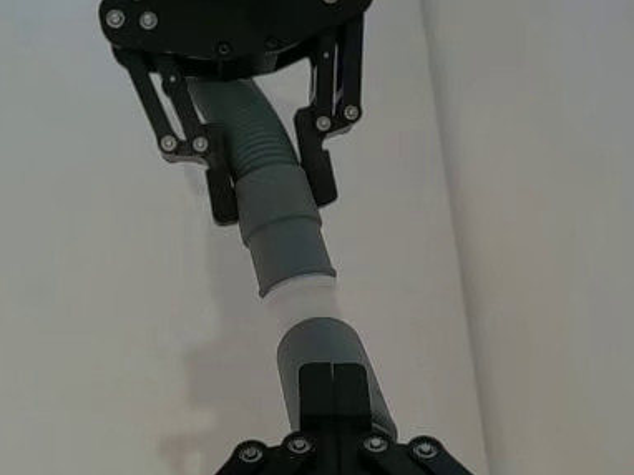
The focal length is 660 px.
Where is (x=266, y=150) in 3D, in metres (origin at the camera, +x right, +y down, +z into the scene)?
(-0.018, -0.031, 0.238)

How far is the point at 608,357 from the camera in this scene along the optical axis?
418mm

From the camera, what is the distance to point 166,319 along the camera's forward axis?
1.245 ft

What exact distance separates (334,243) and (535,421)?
7.60 inches

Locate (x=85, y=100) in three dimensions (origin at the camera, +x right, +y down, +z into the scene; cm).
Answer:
(-14.7, -8.7, 42.0)

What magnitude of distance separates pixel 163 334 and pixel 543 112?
0.32 meters

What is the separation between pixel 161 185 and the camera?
0.41m

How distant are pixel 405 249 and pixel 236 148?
0.26 meters

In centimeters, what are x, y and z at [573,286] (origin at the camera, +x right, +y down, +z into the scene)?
(17.6, 3.4, 45.2)

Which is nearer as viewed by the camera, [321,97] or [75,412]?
[321,97]

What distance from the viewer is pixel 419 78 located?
1.814ft

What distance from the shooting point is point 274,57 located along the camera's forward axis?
245 millimetres

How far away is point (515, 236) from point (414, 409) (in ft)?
0.54

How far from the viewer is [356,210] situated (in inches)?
18.82

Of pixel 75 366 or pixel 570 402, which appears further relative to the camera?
pixel 570 402

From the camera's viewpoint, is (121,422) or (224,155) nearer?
(224,155)

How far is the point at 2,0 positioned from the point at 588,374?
1.507 feet

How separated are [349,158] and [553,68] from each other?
0.16 meters

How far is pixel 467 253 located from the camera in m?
0.51

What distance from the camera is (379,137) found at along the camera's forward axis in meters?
0.51

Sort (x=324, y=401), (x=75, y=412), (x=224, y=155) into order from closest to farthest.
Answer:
(x=324, y=401) → (x=224, y=155) → (x=75, y=412)

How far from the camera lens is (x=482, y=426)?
452 millimetres

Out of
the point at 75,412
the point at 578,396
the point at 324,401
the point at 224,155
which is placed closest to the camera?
the point at 324,401
